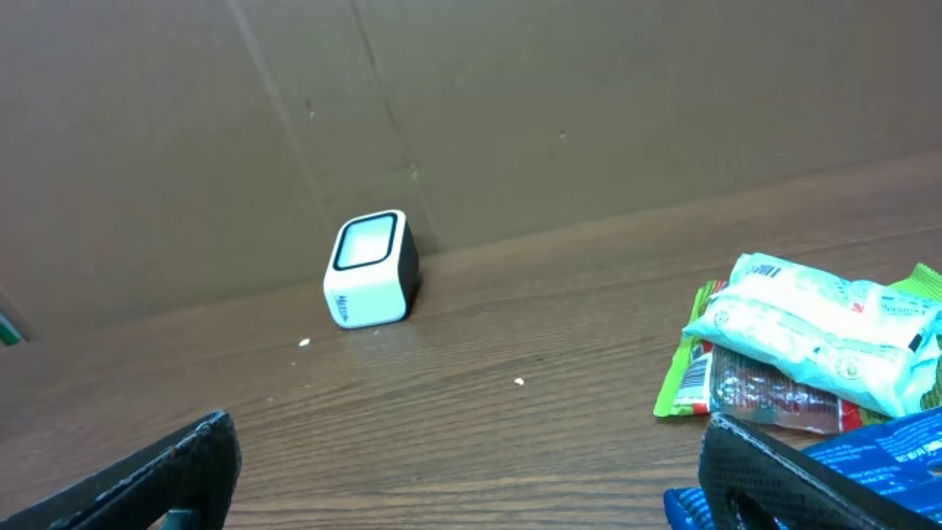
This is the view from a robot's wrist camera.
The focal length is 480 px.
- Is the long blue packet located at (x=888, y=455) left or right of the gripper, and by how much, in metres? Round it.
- 0.17 metres to the right.
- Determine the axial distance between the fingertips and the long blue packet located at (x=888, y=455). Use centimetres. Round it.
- 7 centimetres.
